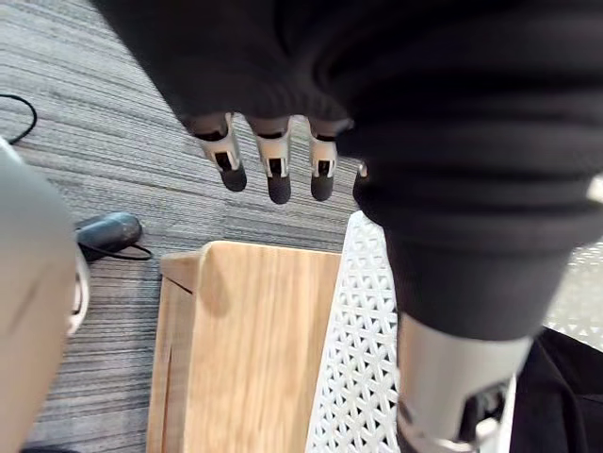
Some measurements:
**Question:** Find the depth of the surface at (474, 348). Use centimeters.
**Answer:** 6.0cm

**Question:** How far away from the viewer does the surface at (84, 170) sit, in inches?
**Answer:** 19.0in

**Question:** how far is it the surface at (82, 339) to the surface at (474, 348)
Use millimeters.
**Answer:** 600mm

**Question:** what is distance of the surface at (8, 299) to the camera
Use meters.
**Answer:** 0.088m

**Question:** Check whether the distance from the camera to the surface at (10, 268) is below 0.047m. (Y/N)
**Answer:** N

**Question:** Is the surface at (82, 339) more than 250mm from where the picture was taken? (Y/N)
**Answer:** Y

